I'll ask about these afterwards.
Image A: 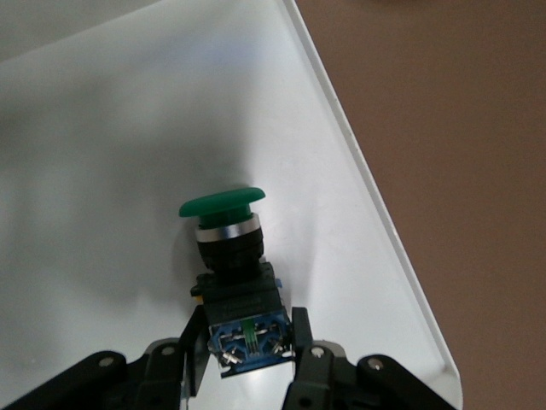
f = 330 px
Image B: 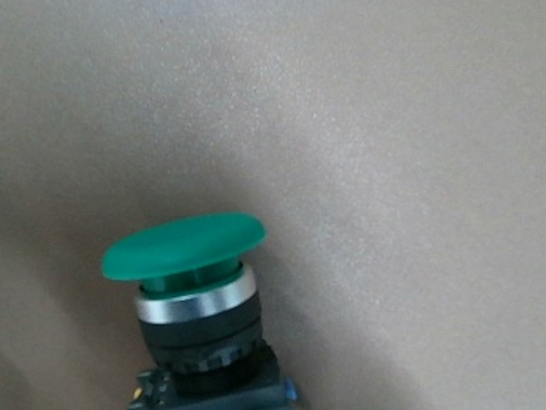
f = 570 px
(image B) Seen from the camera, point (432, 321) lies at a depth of one hundred sixty-three millimetres.
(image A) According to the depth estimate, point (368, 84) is two hundred forty-seven millimetres from the camera.
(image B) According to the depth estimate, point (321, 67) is one hundred fifty-four millimetres from the camera.
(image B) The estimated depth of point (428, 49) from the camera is one hundred fifty-seven millimetres.
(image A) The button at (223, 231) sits one hundred forty-two millimetres from the camera.
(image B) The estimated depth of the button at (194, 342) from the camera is one hundred twenty-six millimetres.
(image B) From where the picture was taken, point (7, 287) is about one hundred forty-nine millimetres away.
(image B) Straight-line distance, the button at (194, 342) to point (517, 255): ninety-seven millimetres.
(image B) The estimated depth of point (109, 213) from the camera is one hundred fifty-one millimetres.
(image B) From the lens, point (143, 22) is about one hundred forty-nine millimetres away.
